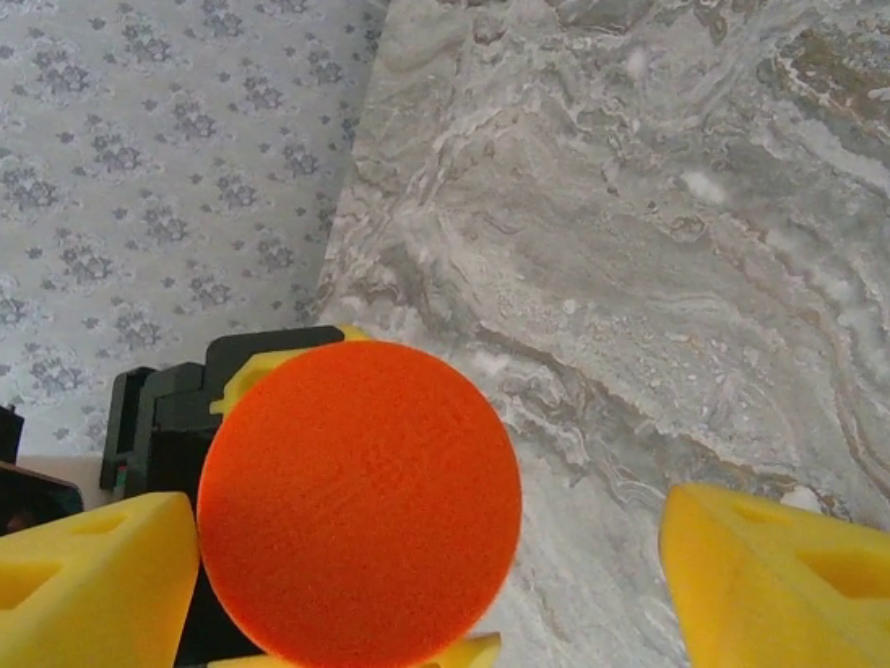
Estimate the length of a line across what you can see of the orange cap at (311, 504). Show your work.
True span ~ 4.8 cm
Endpoints: (198, 504), (520, 504)
Apparent span = 520 - 198 = 322 px
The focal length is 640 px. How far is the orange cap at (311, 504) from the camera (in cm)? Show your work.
Distance = focal length * true span / apparent span = 640 * 4.8 / 322 = 9.5 cm
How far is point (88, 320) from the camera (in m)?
0.65
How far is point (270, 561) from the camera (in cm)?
9.1
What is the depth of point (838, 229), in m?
0.31
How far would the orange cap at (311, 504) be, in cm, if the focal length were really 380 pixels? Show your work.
Distance = focal length * true span / apparent span = 380 * 4.8 / 322 = 5.7 cm
